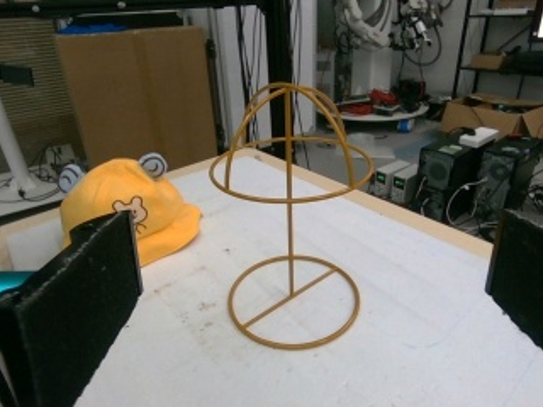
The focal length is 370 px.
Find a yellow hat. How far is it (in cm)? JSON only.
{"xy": [116, 189], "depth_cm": 51.0}
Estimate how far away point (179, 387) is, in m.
0.353
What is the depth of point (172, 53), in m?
1.964
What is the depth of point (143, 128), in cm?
199.6
